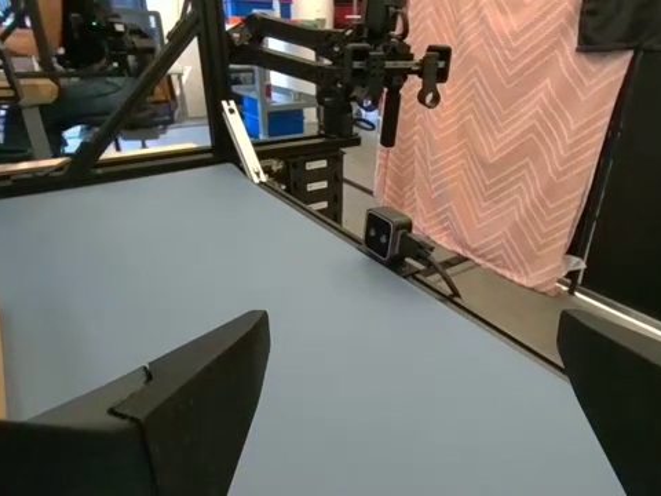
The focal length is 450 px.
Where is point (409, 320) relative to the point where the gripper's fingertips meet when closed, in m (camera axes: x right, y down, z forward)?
(0.052, 0.046, 0.293)

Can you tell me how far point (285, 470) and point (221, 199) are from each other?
492 mm

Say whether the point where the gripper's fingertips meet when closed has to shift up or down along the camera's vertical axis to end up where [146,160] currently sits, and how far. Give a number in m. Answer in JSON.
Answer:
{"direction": "up", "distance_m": 0.179}

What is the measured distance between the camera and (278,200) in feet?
2.289

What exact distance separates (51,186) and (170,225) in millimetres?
272

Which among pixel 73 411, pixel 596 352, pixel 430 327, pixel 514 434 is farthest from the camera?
pixel 430 327

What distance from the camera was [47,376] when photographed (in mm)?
338

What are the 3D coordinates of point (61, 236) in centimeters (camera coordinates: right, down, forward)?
(-31.8, -1.4, 55.9)

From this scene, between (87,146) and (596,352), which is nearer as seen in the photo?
(596,352)

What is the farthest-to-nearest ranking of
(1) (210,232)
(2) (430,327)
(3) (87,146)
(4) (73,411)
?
(3) (87,146), (1) (210,232), (2) (430,327), (4) (73,411)

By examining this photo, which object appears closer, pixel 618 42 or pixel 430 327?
pixel 430 327

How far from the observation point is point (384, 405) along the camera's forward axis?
31.0cm

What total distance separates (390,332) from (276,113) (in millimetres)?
2913

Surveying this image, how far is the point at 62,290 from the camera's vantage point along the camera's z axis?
17.62 inches

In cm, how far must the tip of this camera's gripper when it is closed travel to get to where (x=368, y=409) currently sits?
22.0

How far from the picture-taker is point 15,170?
0.743 metres

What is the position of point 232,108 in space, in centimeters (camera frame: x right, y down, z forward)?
(-17.5, -25.2, 82.5)

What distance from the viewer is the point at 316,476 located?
0.855ft

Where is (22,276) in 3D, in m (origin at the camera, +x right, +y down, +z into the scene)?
(-0.305, 0.028, 0.472)

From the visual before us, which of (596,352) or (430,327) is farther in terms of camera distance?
(430,327)

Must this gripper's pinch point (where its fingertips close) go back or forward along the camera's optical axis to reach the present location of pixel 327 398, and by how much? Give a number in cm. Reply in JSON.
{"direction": "forward", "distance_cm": 21.0}

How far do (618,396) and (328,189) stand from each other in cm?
98.2

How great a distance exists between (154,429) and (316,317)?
0.342 m

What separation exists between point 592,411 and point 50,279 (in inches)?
19.80

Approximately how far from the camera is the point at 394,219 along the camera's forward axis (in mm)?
454

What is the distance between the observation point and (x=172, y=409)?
0.068m

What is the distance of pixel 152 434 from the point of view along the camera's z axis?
2.48 inches
